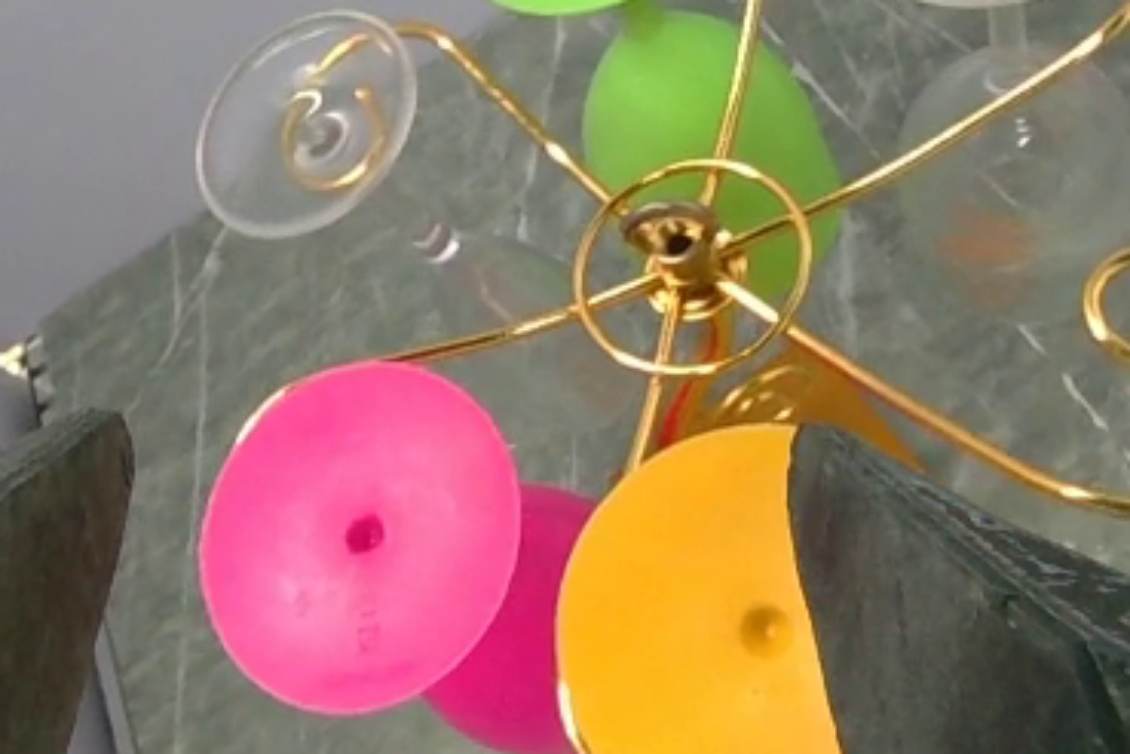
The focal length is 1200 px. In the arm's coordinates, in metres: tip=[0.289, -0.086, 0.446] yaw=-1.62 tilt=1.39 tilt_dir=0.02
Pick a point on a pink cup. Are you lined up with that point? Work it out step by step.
Pink cup: pixel (362, 522)
Where the gripper would land, going straight down: (658, 611)
Error right in the picture: about -0.066 m
Error up in the picture: about 0.027 m
Picture right, in the arm's axes = (cos(yaw), sin(yaw)) = (cos(-1.62), sin(-1.62)) = (-0.049, -0.999)
Picture up, in the arm's axes = (-sin(yaw), cos(yaw)) = (0.999, -0.049)
Move = error right * picture right + error up * picture up = -0.066 * (-0.049, -0.999) + 0.027 * (0.999, -0.049) = (0.030, 0.065) m
New position = tip + move = (0.289, -0.086) + (0.030, 0.065) = (0.319, -0.021) m
Length of the move = sqrt(0.030^2 + 0.065^2) = 0.072 m
Lined up (within 0.02 m)? 0.072 >= 0.02, so no
